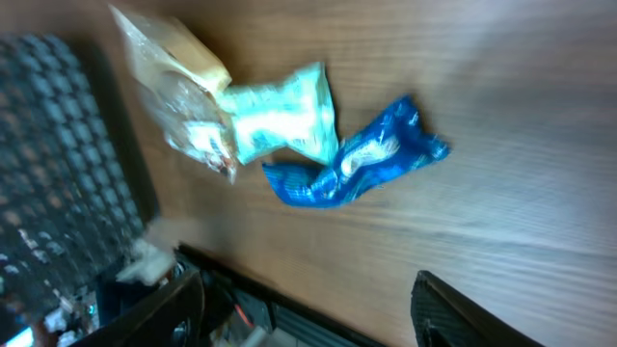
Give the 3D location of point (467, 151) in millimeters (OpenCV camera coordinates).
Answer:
(121, -15, 233)

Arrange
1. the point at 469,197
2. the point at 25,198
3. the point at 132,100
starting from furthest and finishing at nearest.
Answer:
the point at 132,100 → the point at 25,198 → the point at 469,197

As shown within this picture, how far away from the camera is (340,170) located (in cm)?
24.9

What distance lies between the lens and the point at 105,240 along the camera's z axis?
1.659 ft

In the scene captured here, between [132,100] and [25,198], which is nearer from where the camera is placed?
[25,198]

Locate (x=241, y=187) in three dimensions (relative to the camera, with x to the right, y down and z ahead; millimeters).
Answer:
(-85, 21, 416)

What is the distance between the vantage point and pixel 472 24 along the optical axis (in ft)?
0.650

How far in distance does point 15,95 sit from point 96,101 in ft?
0.313

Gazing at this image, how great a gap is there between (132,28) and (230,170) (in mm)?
172

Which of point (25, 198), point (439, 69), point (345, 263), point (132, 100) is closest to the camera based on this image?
point (439, 69)

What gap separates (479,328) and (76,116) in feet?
1.764

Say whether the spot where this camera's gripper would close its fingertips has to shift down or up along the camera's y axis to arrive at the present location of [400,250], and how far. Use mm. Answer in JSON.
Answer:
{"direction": "down", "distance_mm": 43}

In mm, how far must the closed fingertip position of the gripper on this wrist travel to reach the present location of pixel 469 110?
188

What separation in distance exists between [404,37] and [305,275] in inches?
12.35

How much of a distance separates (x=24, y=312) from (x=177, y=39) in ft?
1.390

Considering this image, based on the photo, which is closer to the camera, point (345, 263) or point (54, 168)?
point (345, 263)

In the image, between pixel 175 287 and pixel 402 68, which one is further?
pixel 402 68

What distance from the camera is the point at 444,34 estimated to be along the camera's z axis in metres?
0.209

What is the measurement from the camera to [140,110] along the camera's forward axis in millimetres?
481

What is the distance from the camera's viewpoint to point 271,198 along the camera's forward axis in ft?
1.279

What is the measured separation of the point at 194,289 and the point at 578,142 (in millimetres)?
233

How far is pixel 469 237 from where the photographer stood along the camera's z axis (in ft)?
0.861

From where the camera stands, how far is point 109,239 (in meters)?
0.512

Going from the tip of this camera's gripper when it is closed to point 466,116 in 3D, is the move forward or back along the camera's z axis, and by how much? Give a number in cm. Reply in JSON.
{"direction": "forward", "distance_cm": 12.8}

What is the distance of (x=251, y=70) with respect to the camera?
0.319m

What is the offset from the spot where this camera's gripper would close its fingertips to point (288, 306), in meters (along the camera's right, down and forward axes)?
(-0.025, 0.166, 0.372)

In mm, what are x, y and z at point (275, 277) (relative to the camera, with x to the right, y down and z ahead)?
(-45, 156, 464)
